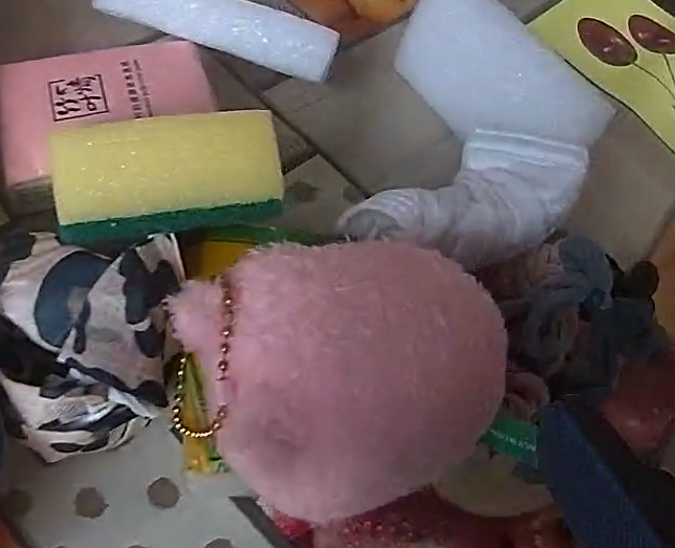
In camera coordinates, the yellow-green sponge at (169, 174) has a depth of 0.153 m.
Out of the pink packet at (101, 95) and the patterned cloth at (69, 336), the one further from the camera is the pink packet.
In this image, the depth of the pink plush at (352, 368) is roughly 0.122 m.
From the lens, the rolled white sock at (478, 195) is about 0.200 m away.
